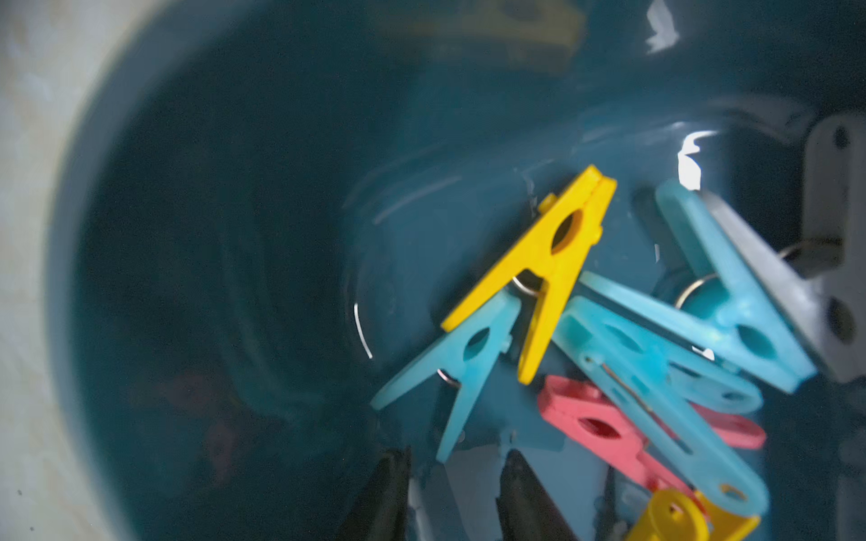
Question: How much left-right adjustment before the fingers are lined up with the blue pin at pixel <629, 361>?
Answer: 4.7 centimeters right

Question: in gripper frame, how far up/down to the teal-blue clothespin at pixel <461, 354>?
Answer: 3.1 centimeters up

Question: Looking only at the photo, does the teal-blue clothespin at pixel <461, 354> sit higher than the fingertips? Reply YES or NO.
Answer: YES

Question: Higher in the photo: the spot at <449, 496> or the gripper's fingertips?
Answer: the gripper's fingertips

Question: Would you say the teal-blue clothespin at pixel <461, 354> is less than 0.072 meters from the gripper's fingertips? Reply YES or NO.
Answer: YES

